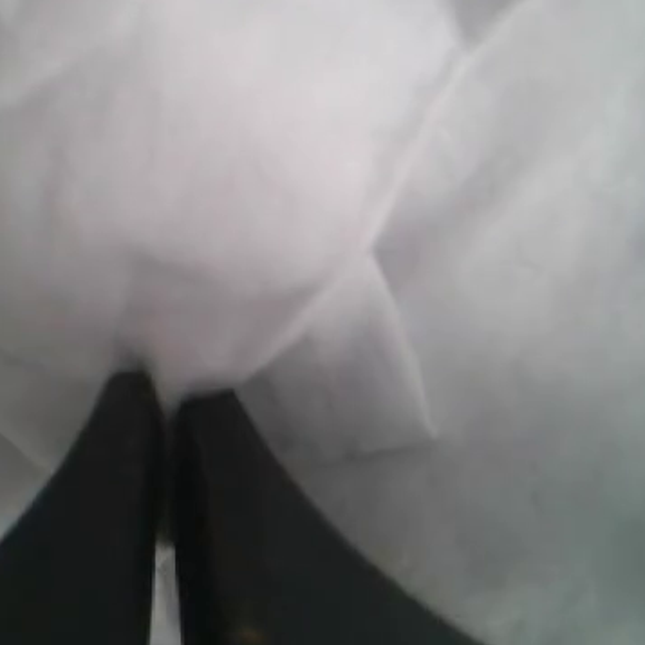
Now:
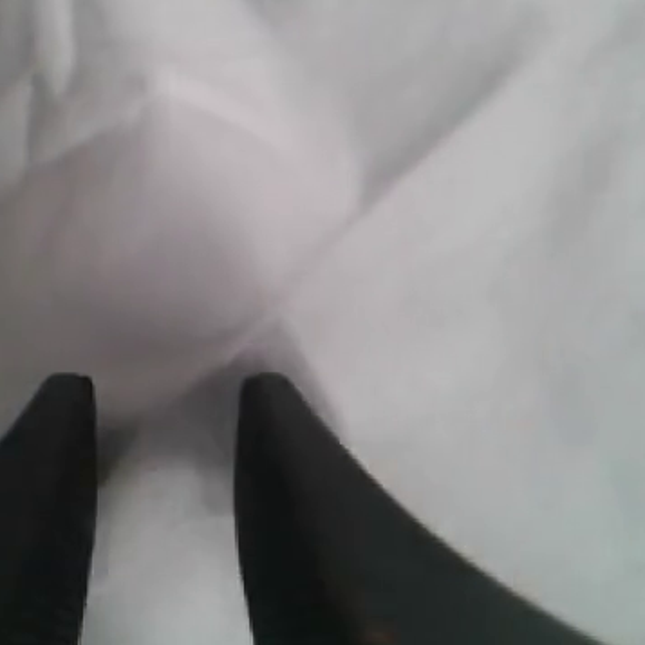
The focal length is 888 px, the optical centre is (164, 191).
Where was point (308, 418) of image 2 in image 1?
on the gripper
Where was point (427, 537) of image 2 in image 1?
on the gripper
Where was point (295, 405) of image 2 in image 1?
on the gripper
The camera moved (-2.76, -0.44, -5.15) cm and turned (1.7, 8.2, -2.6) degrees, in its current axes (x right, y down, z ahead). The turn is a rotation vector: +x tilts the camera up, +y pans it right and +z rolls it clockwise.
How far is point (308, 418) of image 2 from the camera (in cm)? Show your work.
In image 1: it moves with the camera, so can't triangulate
Depth ≈ 10.2 cm
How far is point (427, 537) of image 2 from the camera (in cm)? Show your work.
In image 1: it moves with the camera, so can't triangulate
Depth ≈ 7.9 cm
